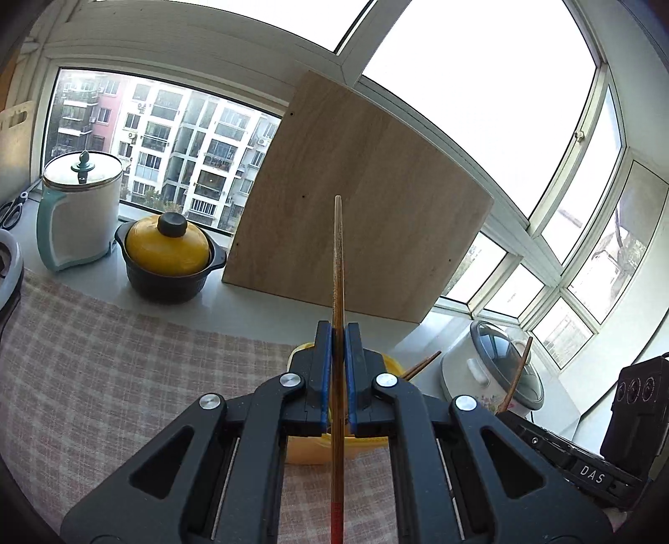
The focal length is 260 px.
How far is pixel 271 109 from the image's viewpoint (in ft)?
1.307

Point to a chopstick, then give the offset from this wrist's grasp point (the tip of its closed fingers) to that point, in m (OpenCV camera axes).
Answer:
(338,267), offset (0.002, -0.033, 0.020)

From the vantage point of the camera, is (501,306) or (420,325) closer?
(420,325)

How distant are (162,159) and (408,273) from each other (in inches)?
24.43

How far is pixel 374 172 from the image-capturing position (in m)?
0.451

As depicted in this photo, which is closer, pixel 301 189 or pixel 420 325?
pixel 301 189

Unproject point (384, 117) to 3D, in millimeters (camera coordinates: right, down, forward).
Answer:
(87, -261, 402)

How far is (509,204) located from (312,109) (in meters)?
0.727

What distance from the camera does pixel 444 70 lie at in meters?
0.448

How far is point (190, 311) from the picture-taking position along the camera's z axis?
366 mm

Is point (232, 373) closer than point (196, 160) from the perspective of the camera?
Yes

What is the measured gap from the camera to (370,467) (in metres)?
0.284

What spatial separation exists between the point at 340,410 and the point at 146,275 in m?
0.330

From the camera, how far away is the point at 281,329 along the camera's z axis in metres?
0.446

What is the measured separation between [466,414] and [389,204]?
46.8 centimetres

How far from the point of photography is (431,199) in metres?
0.517

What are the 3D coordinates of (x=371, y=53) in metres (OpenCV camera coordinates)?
(0.065, -0.382, 0.348)

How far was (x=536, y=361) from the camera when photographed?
105.3 cm
